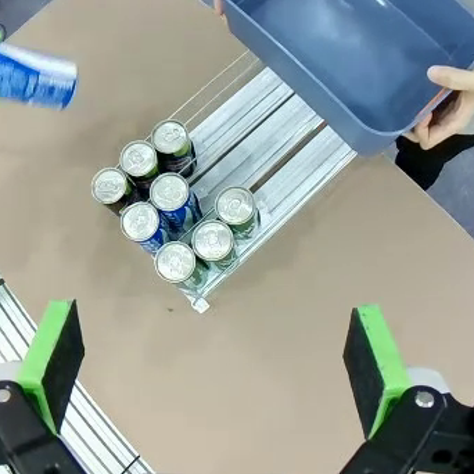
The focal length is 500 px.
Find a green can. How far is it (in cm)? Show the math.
Pixel: (236, 204)
Edge pixels: (226, 223), (254, 197)
Size in pixels = √((254 - 226)² + (223 - 197)²) = 38 px
Real size ≈ 4.9 cm
Distance = focal length × real size / size in pixels = 500 × 4.9 / 38 = 64.5 cm
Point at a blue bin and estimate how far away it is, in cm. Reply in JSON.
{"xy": [334, 10], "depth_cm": 62.0}
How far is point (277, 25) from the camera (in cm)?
62.2
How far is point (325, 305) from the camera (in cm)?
70.5
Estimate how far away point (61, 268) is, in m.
0.78
